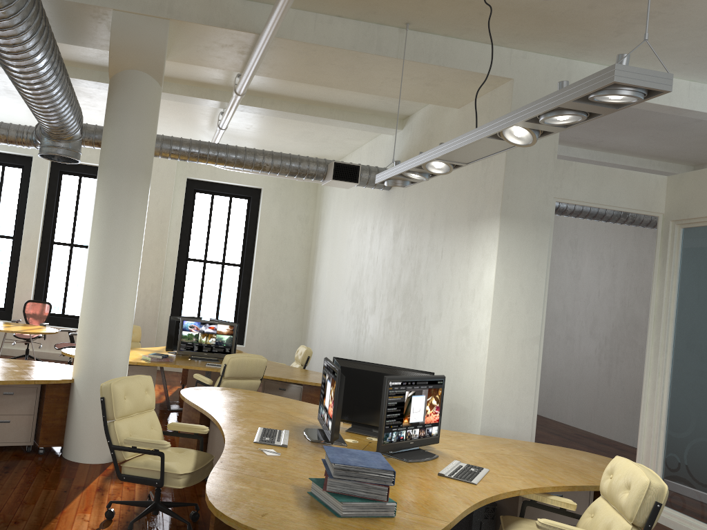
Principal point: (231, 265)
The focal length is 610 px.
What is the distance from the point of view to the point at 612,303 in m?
10.6

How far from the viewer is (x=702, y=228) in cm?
587

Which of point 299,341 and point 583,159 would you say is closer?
point 583,159

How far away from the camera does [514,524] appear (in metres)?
3.76

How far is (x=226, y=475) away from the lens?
331 cm

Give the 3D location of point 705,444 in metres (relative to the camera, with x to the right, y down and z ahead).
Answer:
(4.32, 1.63, 5.57)

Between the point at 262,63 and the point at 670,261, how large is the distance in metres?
4.57

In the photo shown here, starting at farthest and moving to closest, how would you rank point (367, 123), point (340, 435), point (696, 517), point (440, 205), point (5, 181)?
point (5, 181)
point (367, 123)
point (440, 205)
point (696, 517)
point (340, 435)

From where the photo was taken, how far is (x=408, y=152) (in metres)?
8.40

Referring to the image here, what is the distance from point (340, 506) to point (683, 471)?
4.80 meters

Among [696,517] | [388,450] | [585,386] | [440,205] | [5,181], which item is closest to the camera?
[388,450]

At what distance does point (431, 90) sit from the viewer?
261 inches

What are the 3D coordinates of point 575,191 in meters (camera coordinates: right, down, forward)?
(3.44, -0.73, 6.11)

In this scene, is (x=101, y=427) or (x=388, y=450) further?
(x=101, y=427)

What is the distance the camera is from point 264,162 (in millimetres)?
8533

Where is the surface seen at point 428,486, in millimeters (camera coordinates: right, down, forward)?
(1138, 1281, 3533)

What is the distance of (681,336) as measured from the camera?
5.96m

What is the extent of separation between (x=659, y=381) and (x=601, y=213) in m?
3.95

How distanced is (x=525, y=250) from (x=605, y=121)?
310 centimetres

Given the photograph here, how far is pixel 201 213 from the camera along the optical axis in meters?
20.4

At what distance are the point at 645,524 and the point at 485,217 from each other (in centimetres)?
359

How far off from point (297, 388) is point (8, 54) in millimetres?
5149
